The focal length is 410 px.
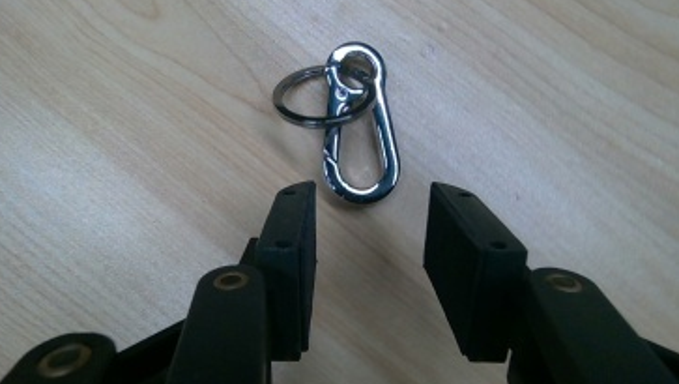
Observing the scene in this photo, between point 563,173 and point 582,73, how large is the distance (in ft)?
0.113

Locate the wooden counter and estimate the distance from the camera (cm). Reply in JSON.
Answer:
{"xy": [83, 118], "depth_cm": 12.3}

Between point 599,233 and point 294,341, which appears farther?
point 599,233

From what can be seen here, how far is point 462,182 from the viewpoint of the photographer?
0.129 metres

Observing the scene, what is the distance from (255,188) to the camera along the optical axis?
0.407ft

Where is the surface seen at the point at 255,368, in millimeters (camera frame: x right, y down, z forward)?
(-11, 22, 51)

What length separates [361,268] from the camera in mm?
123

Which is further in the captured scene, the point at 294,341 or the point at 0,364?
the point at 0,364

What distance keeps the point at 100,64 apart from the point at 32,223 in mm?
52

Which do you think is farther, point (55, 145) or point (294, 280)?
point (55, 145)

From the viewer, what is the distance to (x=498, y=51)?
0.442 feet

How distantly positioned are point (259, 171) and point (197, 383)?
82 millimetres

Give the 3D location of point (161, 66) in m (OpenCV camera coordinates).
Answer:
(-0.055, -0.039, 0.127)

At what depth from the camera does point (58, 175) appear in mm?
121

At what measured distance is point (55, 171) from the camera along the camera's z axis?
12.1 cm

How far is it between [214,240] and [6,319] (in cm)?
6.2

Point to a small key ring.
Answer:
(311, 94)

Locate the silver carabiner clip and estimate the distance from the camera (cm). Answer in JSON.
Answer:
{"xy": [360, 137], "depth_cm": 12.8}

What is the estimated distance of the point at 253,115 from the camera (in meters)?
0.127

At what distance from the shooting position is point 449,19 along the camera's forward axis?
135 millimetres
